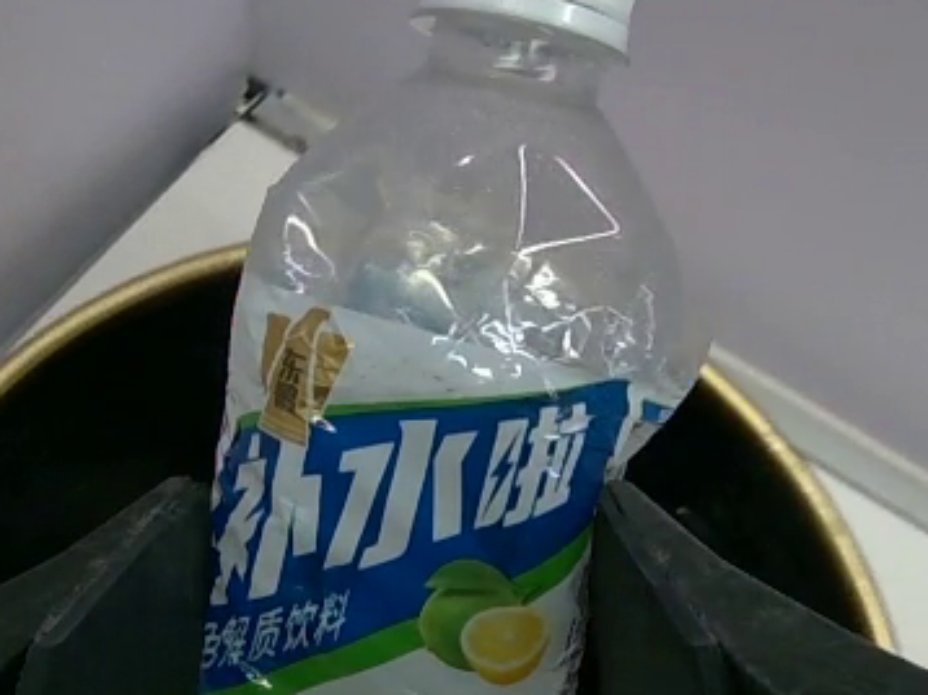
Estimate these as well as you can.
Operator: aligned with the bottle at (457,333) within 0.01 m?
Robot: nope
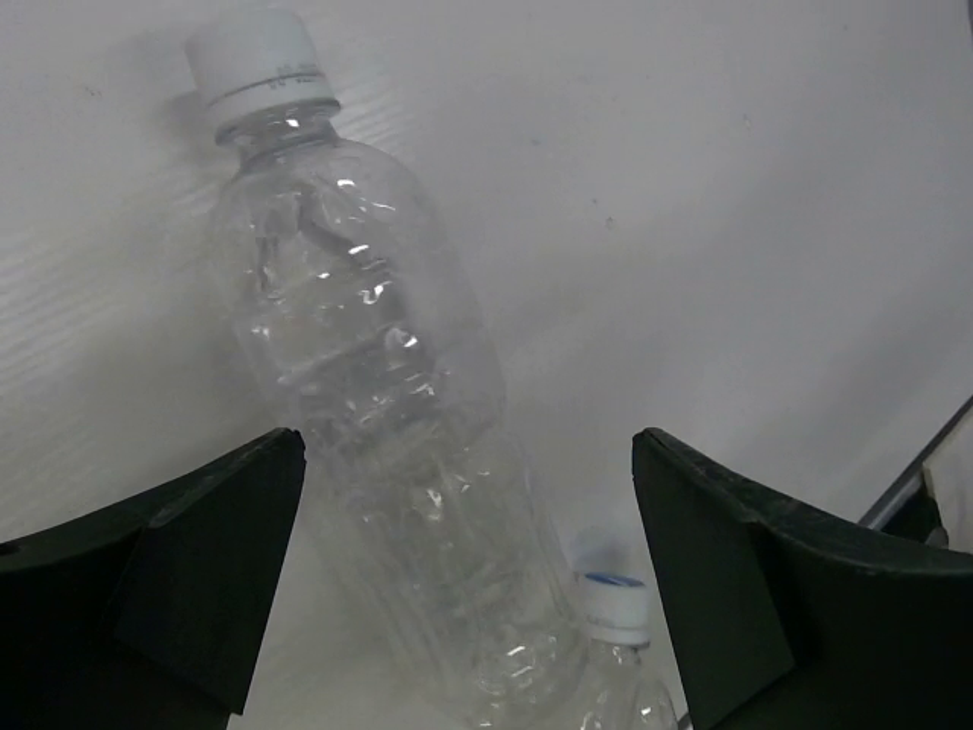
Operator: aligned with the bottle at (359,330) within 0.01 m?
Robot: nope
